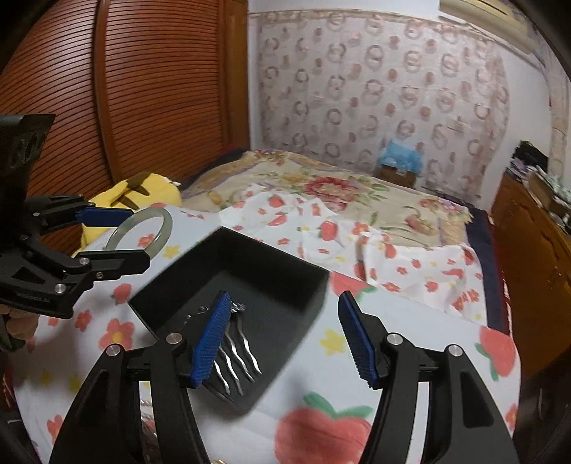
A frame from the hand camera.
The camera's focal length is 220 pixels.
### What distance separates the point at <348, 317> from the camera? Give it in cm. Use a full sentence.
Seen from the camera, the point at <348, 317> lies at a depth of 9.2 cm.

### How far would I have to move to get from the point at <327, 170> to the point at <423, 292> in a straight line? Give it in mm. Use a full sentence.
The distance separating the point at <327, 170> and the point at <423, 292> is roughly 938 mm.

